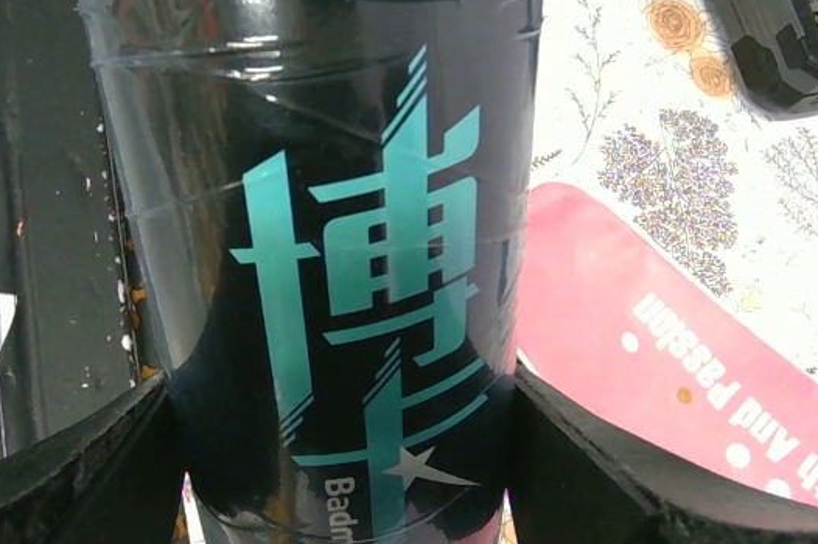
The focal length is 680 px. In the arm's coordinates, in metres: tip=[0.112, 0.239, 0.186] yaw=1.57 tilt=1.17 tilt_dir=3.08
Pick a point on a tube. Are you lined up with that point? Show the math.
Tube: pixel (314, 44)
Where the gripper would land if it went straight down: (343, 379)
Offset right in the image ≈ -0.014 m
Offset up in the image ≈ 0.022 m
Image right, in the arm's axes = (cos(yaw), sin(yaw)) = (cos(1.57), sin(1.57)) = (0.001, 1.000)
Image up, in the arm's axes = (-sin(yaw), cos(yaw)) = (-1.000, 0.001)
Move = offset right × image right + offset up × image up = -0.014 × (0.001, 1.000) + 0.022 × (-1.000, 0.001) = (-0.022, -0.014) m
Target = tip + move = (0.112, 0.239) + (-0.022, -0.014) = (0.090, 0.225) m
Length of the move = √((-0.022)² + (-0.014)²) = 0.026 m
Lined up (within 0.02 m)? 0.026 ≥ 0.02, so no
